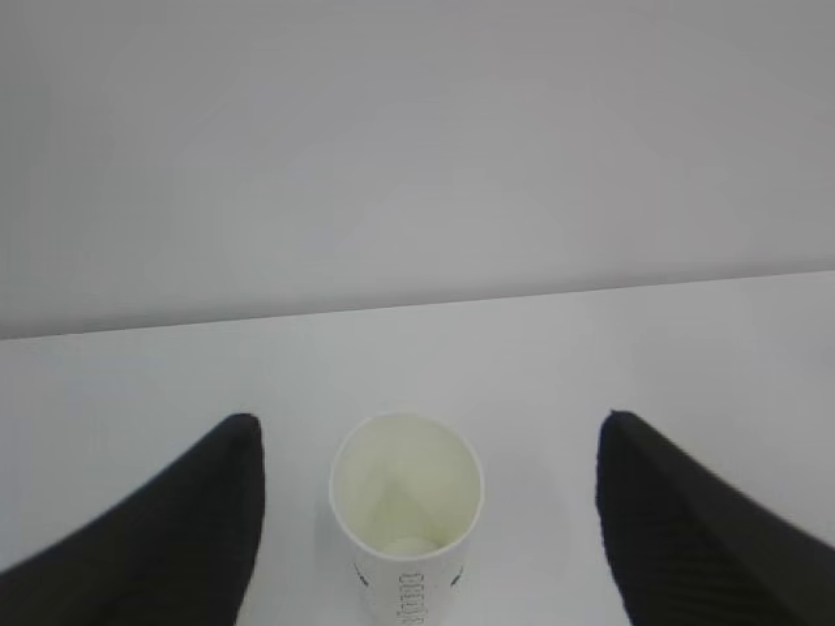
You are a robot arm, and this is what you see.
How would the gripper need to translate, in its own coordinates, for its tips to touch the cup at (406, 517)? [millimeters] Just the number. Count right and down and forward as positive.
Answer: [-11, 219, 242]
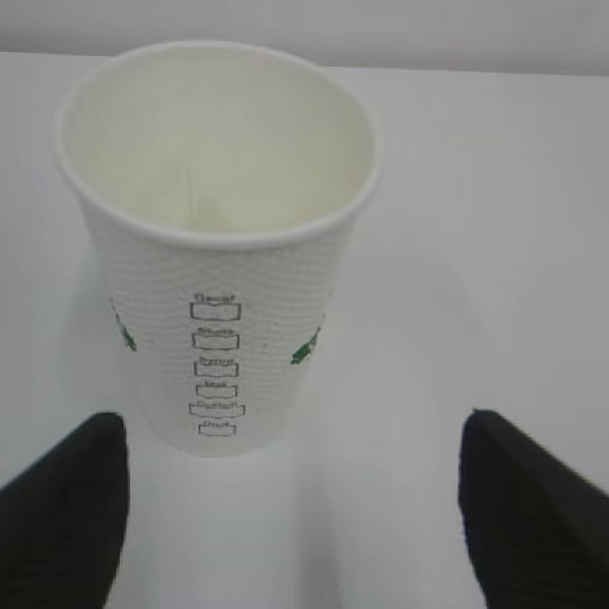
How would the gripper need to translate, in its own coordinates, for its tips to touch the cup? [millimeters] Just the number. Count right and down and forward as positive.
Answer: [-16, -33, 27]
